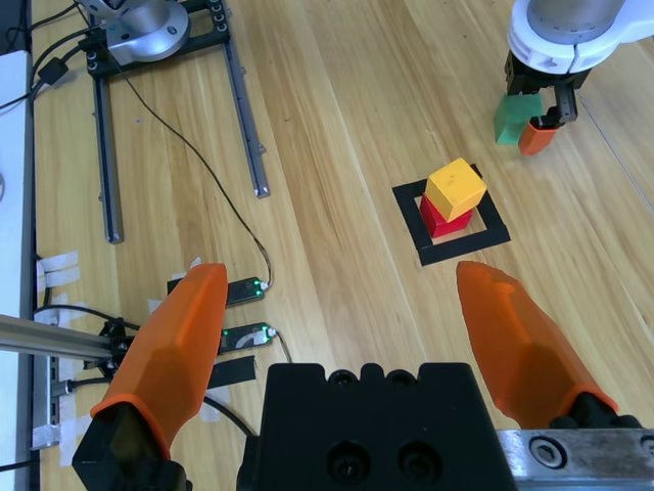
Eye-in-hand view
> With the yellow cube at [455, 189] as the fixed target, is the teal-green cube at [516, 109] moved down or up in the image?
down
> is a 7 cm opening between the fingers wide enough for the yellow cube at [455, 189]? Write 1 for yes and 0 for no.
1
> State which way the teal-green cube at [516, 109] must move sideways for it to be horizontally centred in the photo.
left
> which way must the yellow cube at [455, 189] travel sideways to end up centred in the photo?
left
